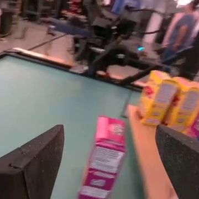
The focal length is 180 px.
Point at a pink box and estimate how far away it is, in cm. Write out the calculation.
Position in the image: (106, 157)
Edge pixels: (89, 156), (122, 165)
Size in pixels = √((122 - 89)² + (165 - 156)²) = 34 px
Real size ≈ 4.4 cm
Depth = focal length · real size / size in pixels = 180 · 4.4 / 34 = 23.3 cm
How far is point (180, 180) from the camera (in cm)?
8.1
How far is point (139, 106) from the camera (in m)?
0.476
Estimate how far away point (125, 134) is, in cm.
47.2
